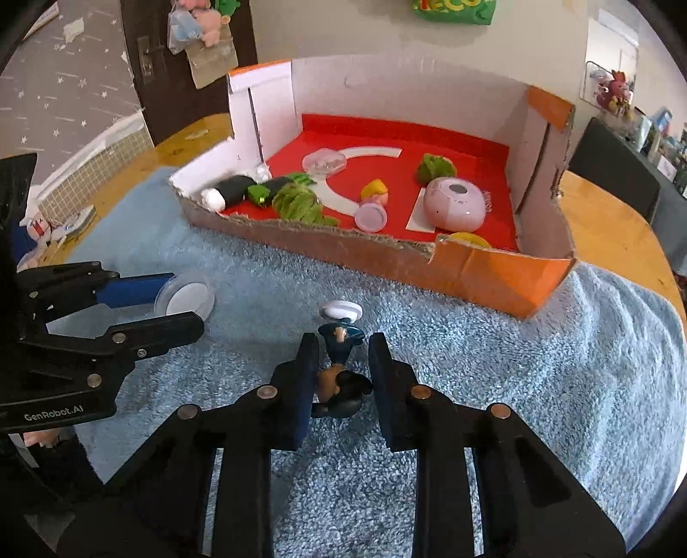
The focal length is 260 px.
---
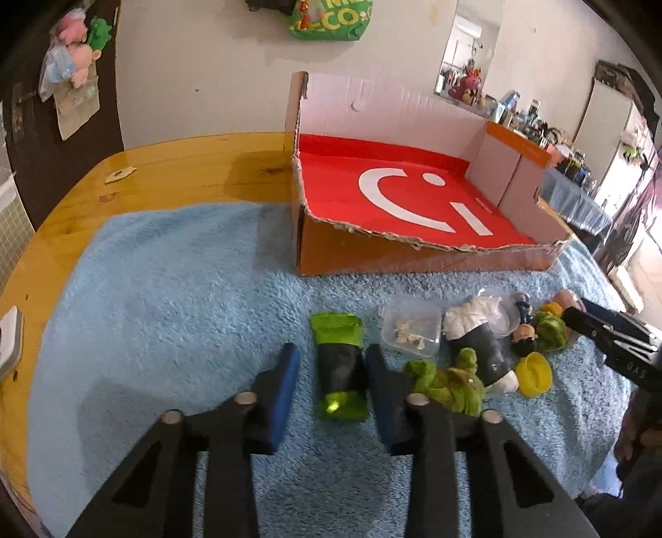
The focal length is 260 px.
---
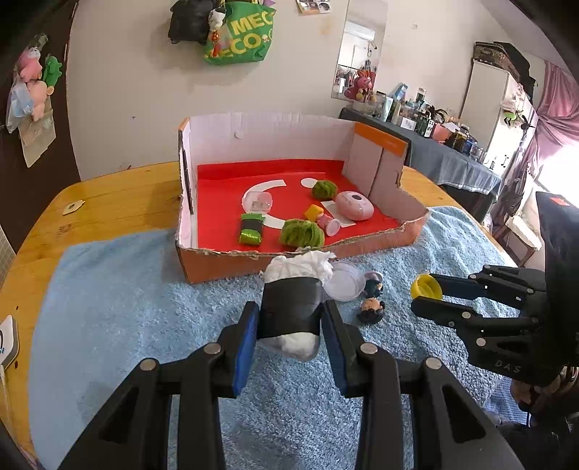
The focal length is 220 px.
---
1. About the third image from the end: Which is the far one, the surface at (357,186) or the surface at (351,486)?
surface at (357,186)
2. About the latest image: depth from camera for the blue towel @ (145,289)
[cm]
17.9
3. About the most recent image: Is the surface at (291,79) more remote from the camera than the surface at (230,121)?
Yep
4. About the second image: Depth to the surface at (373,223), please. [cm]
20.9
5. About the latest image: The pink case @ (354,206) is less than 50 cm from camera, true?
Yep
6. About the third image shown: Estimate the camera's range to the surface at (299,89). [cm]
109.2
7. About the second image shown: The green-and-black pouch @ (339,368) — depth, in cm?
11.8
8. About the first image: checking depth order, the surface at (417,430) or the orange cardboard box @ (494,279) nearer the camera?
surface at (417,430)
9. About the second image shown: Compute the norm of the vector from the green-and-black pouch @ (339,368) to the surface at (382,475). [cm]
5.9
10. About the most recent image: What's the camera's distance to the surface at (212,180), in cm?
33.2
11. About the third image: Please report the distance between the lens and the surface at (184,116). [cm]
103.4
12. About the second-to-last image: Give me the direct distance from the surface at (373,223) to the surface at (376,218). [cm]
0.9
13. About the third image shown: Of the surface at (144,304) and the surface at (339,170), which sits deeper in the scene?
surface at (339,170)
